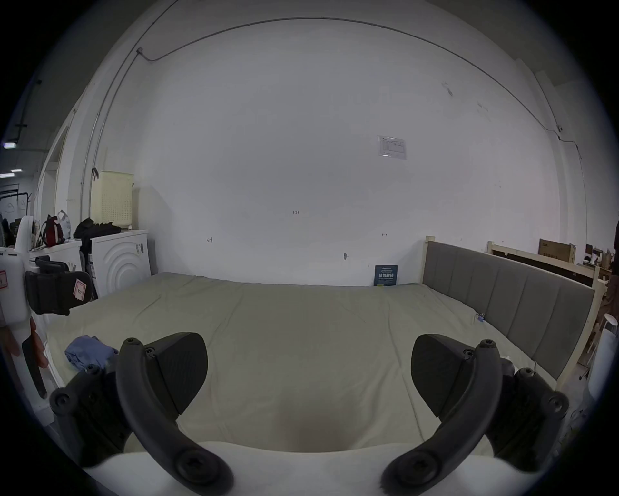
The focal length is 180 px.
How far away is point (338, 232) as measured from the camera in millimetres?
1200

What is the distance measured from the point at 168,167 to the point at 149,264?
0.890 m

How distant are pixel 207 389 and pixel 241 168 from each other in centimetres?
125.4

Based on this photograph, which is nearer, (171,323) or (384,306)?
(171,323)

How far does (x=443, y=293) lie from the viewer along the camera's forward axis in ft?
2.828

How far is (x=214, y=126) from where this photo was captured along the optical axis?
1.097 m

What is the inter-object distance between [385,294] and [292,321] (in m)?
0.571

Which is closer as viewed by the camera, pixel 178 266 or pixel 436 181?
pixel 436 181

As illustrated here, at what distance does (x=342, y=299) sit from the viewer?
93.2cm

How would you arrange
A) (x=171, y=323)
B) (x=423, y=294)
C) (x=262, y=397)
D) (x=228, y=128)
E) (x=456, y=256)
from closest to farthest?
(x=262, y=397), (x=171, y=323), (x=456, y=256), (x=423, y=294), (x=228, y=128)

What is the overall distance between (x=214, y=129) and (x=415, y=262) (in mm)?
1845

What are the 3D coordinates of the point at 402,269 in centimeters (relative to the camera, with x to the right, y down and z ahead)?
(68.0, 15.7, 122.7)

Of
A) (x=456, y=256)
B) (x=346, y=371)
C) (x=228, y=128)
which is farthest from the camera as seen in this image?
(x=228, y=128)

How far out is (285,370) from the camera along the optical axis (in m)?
0.437

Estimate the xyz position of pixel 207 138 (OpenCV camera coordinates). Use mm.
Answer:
(-794, -849, 1112)

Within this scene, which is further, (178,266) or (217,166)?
(178,266)

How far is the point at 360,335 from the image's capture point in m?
0.606

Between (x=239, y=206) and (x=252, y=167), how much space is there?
0.286m

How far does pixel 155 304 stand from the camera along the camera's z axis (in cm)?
66.3

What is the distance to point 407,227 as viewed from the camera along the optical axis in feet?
3.887

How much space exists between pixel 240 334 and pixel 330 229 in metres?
0.847

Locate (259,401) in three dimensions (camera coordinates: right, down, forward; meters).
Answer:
(-0.118, 0.359, 0.322)

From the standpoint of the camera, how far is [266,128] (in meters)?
1.104
